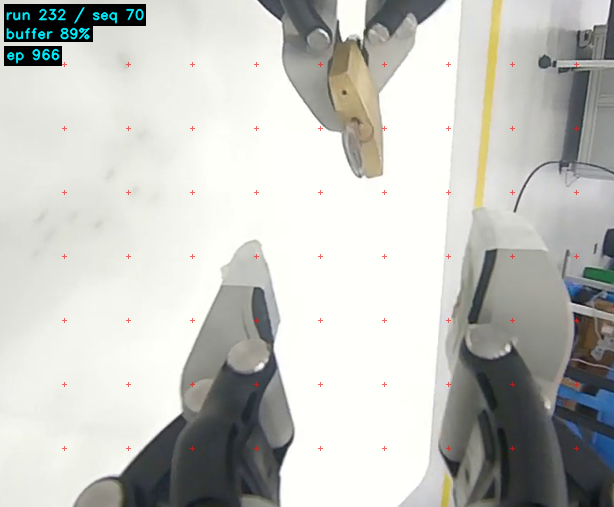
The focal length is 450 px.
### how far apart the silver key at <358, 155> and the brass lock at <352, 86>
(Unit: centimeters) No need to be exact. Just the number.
3

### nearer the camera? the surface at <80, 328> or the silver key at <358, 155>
silver key at <358, 155>

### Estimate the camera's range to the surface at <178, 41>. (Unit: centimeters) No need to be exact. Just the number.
27

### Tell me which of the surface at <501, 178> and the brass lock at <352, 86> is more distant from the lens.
surface at <501, 178>

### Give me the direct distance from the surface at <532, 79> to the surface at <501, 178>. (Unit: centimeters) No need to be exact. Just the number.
62

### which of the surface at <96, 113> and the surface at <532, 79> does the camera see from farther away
surface at <532, 79>

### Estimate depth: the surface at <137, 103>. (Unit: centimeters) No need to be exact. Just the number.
27

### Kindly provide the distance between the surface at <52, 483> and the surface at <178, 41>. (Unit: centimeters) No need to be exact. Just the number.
29

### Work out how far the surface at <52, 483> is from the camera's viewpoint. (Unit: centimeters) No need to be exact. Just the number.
29

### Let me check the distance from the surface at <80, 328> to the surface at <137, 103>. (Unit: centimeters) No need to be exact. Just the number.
14

